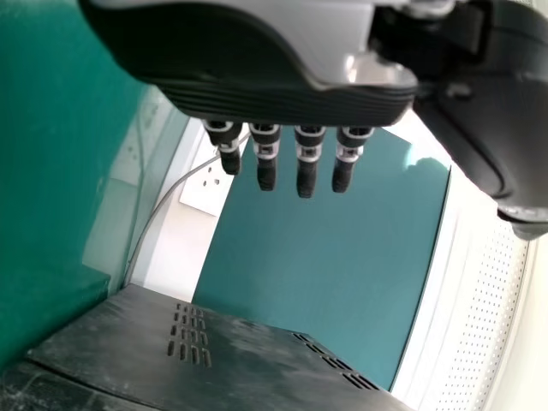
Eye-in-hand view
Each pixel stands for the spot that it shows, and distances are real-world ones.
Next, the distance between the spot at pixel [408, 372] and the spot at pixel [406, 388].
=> 3.9 cm
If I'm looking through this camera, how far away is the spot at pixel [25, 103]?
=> 9.1 cm
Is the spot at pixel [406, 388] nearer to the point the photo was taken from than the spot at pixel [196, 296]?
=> no
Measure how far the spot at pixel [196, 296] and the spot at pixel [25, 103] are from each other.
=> 48.6 cm
